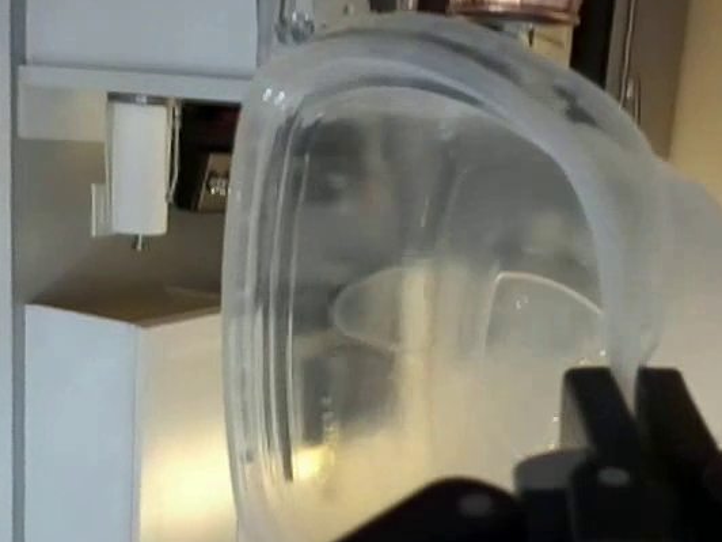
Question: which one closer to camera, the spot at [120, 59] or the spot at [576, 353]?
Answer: The spot at [576, 353] is closer to the camera.

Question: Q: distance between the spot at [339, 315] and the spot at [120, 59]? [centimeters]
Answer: I'd say 197 cm.

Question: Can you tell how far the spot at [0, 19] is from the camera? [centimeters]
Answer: Close to 216 cm.

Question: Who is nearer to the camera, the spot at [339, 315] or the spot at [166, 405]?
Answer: The spot at [339, 315] is nearer the lens.

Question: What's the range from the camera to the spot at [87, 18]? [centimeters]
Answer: Looks like 213 cm.

